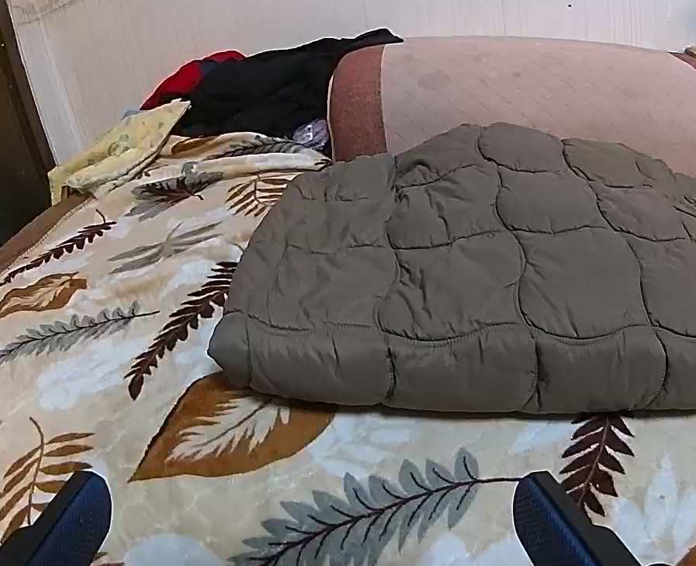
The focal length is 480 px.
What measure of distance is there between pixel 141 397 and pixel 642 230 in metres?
0.444

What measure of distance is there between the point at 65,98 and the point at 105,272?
904 mm

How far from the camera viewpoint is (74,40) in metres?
1.023

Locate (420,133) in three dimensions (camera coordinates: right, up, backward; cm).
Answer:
(11.9, 24.5, -74.9)

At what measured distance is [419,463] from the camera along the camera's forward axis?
0.973 ft

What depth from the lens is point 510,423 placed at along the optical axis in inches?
12.42

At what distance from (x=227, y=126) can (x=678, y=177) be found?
2.456 ft

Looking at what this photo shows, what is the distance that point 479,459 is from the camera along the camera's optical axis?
0.293 meters

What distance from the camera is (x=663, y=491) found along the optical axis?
0.806 feet

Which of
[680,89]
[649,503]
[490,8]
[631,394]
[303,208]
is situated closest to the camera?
[649,503]

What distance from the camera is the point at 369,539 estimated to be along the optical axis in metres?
0.253

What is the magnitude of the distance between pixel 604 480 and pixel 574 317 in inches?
4.35

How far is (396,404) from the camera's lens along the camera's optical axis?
0.315 metres

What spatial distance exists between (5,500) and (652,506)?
1.571 ft

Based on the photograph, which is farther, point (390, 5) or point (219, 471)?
point (390, 5)

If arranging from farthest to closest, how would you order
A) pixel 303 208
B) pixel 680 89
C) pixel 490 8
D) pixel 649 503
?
pixel 490 8, pixel 680 89, pixel 303 208, pixel 649 503

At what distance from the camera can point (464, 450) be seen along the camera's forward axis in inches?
11.83

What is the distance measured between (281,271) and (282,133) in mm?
557

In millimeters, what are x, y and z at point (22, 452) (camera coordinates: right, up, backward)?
(-277, -138, -319)

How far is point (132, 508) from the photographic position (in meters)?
0.276

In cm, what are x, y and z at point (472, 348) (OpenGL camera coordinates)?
(7.8, -4.0, -29.2)

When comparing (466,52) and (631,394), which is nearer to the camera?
(631,394)

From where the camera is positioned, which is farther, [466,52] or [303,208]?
[466,52]
